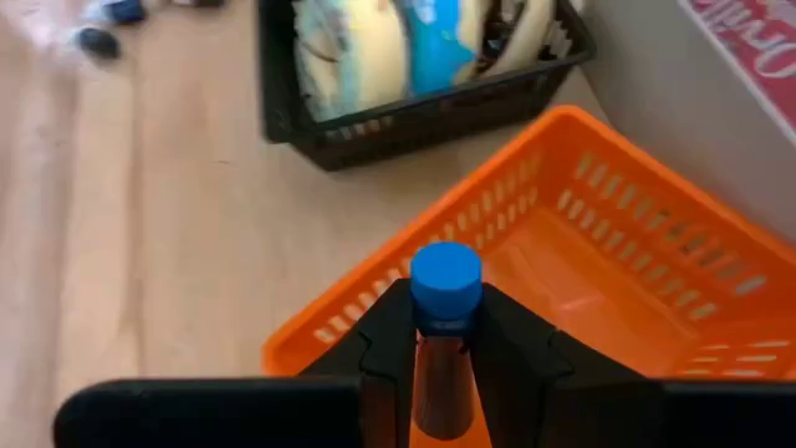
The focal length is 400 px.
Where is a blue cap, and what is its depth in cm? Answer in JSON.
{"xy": [444, 280], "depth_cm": 8.4}
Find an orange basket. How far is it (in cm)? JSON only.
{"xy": [597, 249], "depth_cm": 18.1}
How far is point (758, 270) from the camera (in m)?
0.132
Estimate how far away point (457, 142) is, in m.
0.221
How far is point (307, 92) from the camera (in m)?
0.216
